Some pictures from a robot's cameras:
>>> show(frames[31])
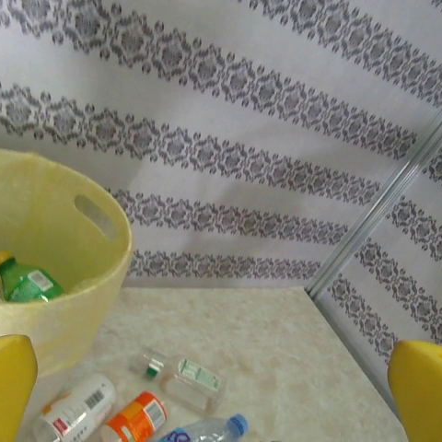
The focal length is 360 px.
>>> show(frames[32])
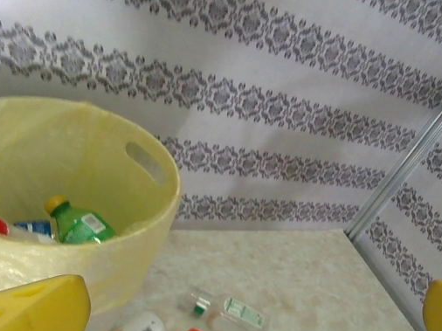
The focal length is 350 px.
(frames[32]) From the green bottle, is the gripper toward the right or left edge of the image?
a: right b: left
a: right

